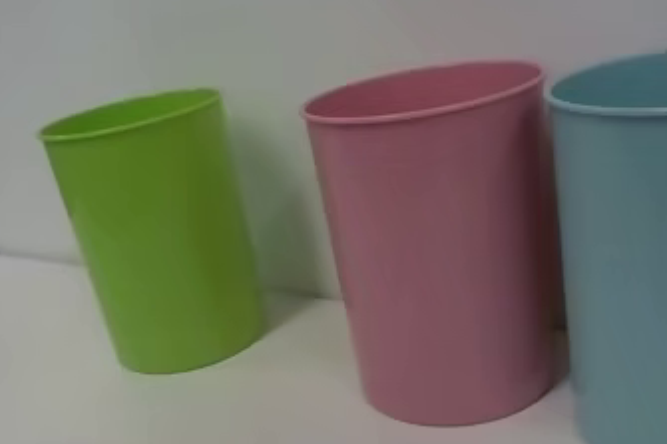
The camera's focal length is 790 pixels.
- I'd like the real length of the pink bin at (435,214), please. (Unit: inches) Format: JSON
- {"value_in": 10.4}
- What's the actual width across the pink bin at (435,214)? (Unit: inches) Format: JSON
- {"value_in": 5.6}
- Looking at the lime green bin at (156,214), how wide is it? (Unit: inches) Format: JSON
- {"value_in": 5.6}
- If you measured the lime green bin at (156,214) with a tape, what would you get along its longest side? (Unit: inches) Format: JSON
- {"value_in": 10.4}
